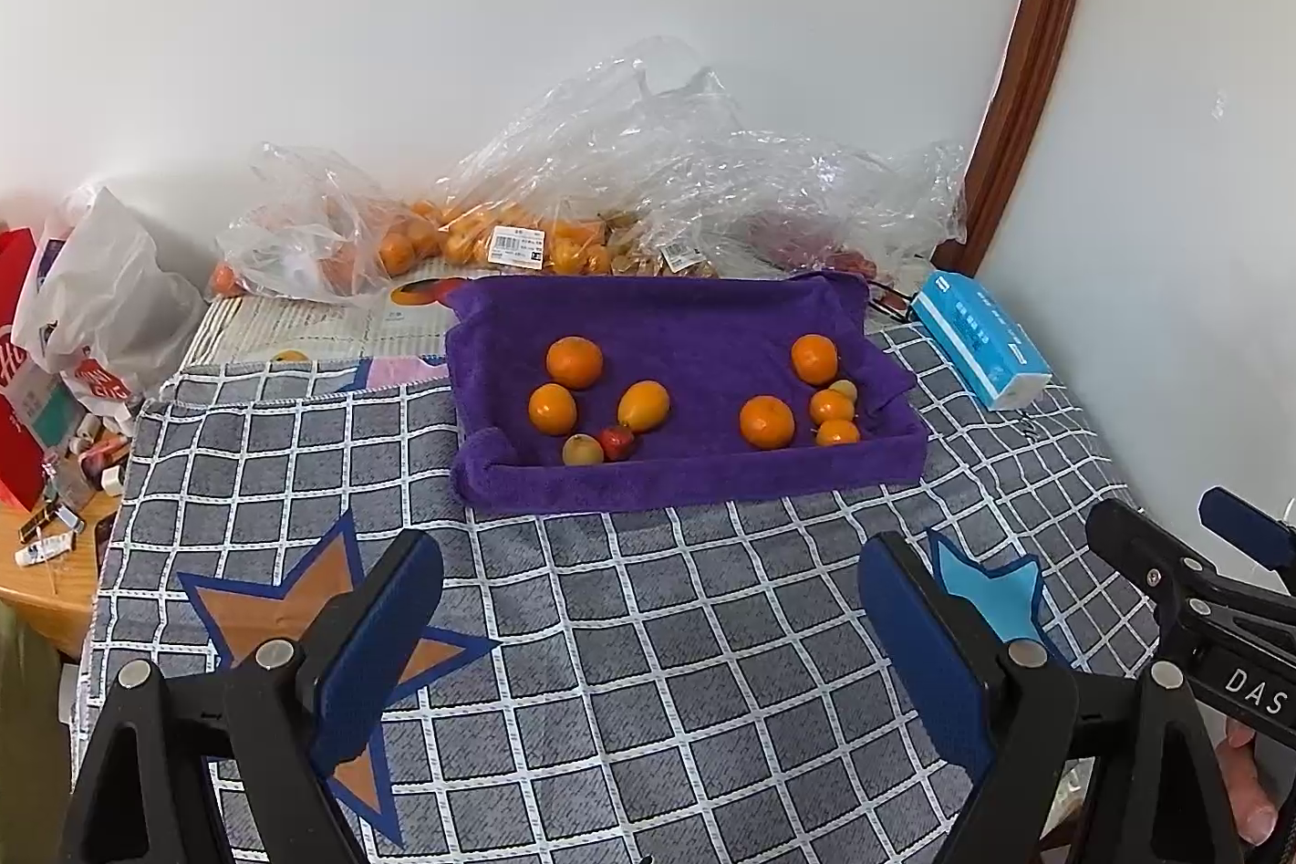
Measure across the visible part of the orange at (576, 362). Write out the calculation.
Real span ≈ 4.1 cm
Edge pixels: (545, 362), (602, 362)
Apparent span = 602 − 545 = 57 px
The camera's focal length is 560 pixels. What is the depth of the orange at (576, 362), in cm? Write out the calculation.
Depth = focal length × real span ÷ apparent span = 560 × 4.1 ÷ 57 = 40.3 cm
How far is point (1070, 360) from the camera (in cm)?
58.8
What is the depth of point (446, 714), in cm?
23.0
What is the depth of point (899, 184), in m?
0.598
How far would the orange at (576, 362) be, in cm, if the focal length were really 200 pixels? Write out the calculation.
Depth = focal length × real span ÷ apparent span = 200 × 4.1 ÷ 57 = 14.4 cm
